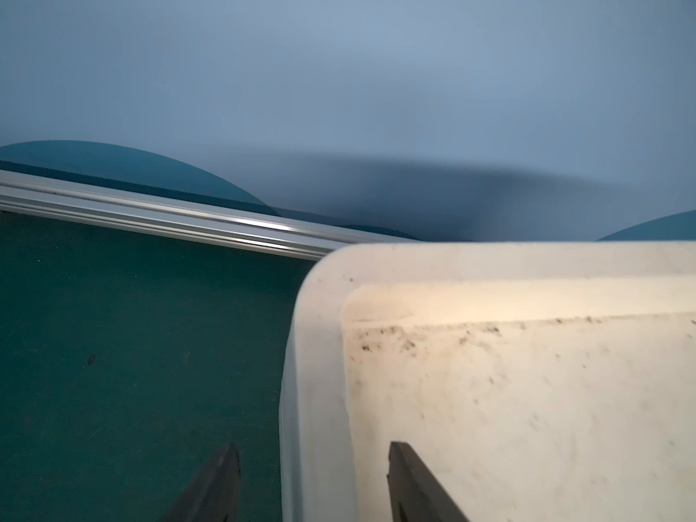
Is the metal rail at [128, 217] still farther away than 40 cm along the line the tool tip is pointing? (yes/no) no
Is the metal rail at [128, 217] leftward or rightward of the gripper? In this image, the metal rail at [128, 217] sits on the gripper's left.
